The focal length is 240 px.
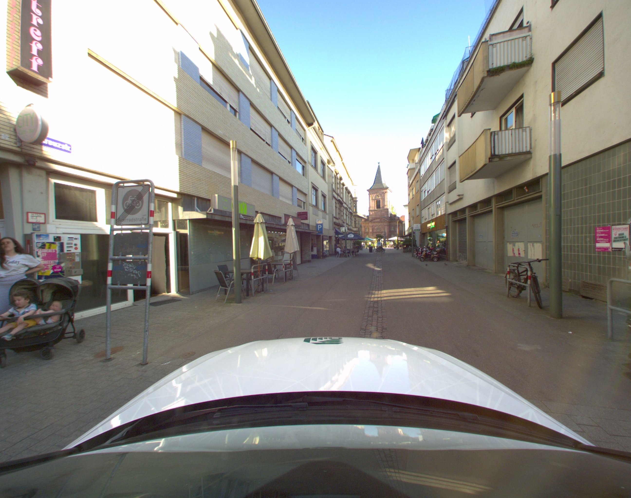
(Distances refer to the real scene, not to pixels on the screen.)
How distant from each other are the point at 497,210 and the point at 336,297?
9459mm

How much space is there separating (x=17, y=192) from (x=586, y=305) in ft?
39.4

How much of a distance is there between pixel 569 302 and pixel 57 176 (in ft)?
39.4

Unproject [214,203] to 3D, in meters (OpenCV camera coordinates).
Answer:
(-3.59, -1.48, 8.00)

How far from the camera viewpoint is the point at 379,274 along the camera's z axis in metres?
12.6

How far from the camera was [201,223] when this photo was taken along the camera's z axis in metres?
8.26

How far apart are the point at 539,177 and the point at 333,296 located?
8.10 metres

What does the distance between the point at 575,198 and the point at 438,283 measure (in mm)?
4462

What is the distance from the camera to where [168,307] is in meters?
6.10

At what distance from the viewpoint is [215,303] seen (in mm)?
6519

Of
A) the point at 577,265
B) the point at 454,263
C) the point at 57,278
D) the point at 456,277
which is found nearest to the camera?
the point at 57,278

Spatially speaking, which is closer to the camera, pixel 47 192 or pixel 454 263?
pixel 47 192

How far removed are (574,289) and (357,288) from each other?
6062mm

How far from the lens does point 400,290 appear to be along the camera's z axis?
7.81 metres

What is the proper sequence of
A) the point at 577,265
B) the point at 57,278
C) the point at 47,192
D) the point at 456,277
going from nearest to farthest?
the point at 57,278, the point at 47,192, the point at 577,265, the point at 456,277

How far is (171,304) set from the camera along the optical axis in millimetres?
6379

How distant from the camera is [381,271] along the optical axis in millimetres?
14105

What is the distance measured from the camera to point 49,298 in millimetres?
3766

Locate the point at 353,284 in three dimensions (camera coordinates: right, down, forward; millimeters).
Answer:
(1276, 1419, 9088)

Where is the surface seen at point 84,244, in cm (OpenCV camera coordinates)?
(-499, -6, 499)

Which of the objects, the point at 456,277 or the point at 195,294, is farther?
the point at 456,277

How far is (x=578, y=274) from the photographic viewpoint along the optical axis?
21.4 ft

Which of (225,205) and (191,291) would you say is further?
(225,205)
